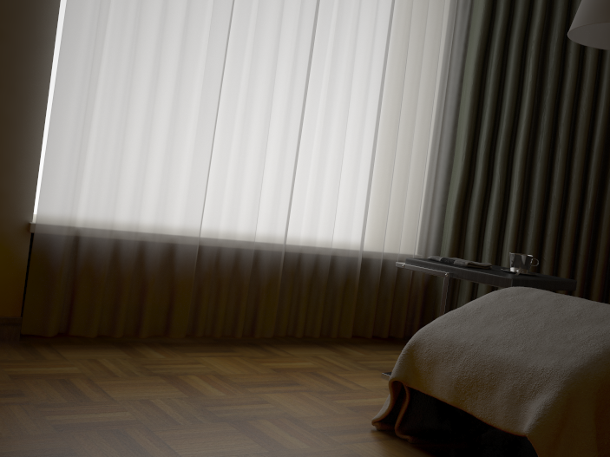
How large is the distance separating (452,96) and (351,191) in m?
0.84

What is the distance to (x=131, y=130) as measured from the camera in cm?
316

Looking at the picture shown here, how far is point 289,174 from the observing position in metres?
3.59

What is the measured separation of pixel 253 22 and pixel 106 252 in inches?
48.0

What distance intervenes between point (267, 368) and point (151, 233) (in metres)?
0.75

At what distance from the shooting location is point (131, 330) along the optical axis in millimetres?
3265

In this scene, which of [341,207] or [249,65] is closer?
[249,65]

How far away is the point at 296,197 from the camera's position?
12.0 feet

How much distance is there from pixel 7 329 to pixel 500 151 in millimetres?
2544

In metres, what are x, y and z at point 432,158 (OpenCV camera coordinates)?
(0.69, -0.38, 4.12)

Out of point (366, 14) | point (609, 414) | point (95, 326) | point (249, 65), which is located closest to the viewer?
point (609, 414)

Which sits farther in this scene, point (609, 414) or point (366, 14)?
point (366, 14)

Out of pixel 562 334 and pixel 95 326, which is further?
pixel 95 326

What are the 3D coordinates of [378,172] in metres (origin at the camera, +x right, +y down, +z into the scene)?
(0.38, -0.29, 3.93)

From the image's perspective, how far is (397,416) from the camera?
2.56 m

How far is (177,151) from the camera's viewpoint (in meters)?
3.27

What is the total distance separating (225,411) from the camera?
250 cm

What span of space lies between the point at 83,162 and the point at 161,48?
574 mm

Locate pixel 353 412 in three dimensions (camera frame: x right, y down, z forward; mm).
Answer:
(168, 638, 2693)

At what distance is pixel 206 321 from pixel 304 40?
1.37 metres

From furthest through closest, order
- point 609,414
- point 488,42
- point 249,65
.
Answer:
point 488,42 → point 249,65 → point 609,414

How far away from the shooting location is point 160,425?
2.28m

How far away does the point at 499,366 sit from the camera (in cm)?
214
